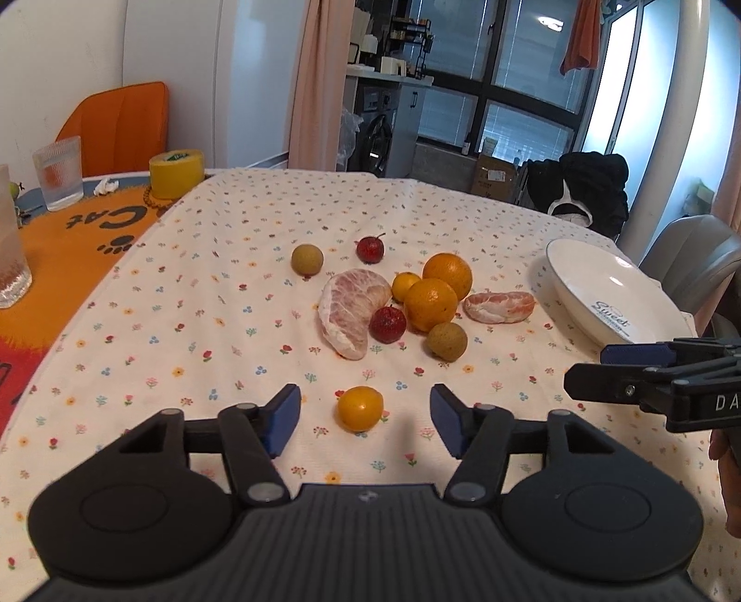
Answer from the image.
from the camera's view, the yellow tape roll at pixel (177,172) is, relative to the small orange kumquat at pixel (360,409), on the left.
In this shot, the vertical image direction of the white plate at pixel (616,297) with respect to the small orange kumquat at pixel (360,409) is up.
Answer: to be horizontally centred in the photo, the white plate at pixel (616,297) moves left.
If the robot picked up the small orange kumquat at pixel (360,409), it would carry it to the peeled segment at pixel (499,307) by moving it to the right in the frame.
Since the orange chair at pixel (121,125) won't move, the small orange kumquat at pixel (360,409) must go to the left in the image to meet it.
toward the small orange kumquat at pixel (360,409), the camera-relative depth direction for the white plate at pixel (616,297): closer
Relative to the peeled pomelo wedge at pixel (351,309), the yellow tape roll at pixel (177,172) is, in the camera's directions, 23.5 cm left, 17.7 cm up and 13.3 cm forward.
